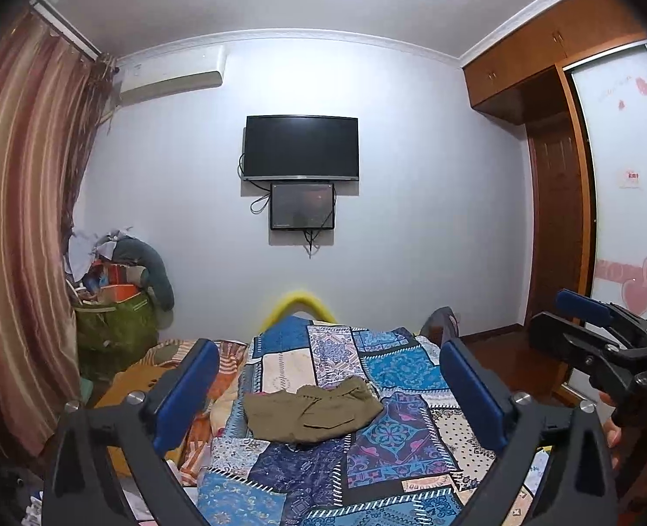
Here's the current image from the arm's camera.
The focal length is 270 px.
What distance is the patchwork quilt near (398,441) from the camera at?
Maybe 0.427 metres.
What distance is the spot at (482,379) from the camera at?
Maybe 0.095 metres.
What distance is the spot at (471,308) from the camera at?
Maybe 1.973 metres.
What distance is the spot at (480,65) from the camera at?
Maybe 1.457 metres.
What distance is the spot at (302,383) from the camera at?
Maybe 0.754 metres.
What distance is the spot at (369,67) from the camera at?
Maybe 1.604 metres.
